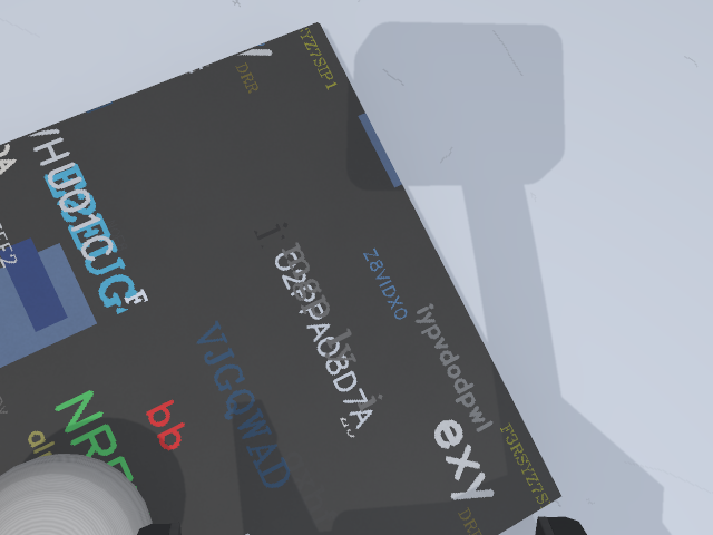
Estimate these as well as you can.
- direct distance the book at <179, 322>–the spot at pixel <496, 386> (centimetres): 9.2
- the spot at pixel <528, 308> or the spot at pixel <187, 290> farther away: spot at pixel <528, 308>
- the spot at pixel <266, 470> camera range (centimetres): 20.0
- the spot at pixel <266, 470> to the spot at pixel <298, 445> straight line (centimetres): 1.1
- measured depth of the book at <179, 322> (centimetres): 20.1
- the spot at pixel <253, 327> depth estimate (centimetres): 20.6
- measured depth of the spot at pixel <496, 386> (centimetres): 21.8
